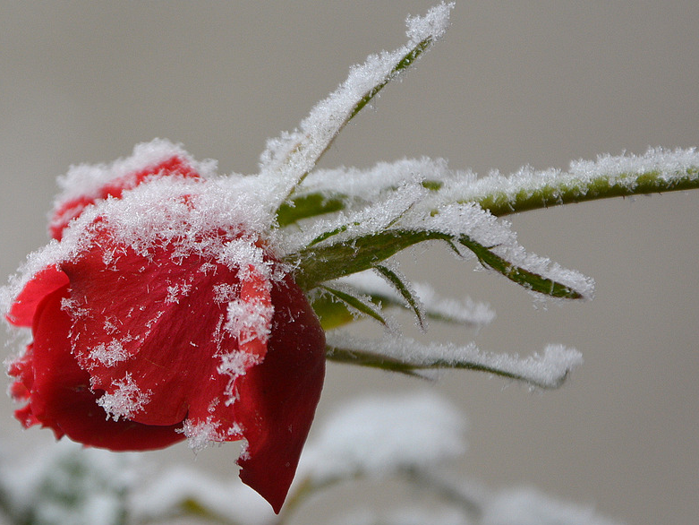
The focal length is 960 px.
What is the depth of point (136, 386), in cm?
13.1
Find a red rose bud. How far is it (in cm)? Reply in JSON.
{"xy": [167, 320], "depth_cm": 13.3}
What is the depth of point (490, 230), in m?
0.138
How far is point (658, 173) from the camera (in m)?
0.134
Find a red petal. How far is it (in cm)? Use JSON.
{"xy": [281, 394], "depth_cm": 13.5}
